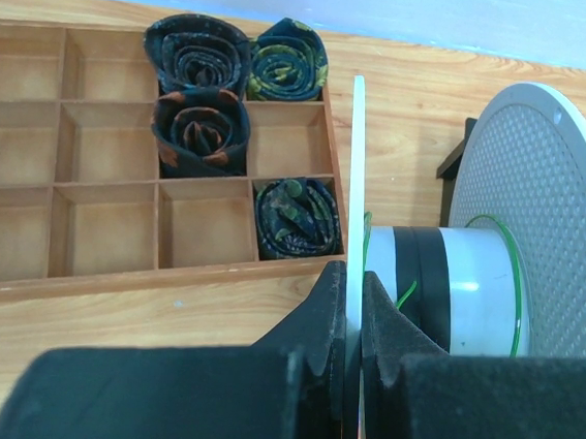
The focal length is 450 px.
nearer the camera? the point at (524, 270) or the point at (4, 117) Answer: the point at (524, 270)
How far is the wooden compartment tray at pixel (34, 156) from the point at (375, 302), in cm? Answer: around 45.6cm
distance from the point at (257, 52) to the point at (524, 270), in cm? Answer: around 41.2cm
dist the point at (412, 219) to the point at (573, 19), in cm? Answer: around 34.5cm
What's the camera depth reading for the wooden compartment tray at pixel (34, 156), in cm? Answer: around 46.7cm
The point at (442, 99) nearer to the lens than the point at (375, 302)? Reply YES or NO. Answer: NO
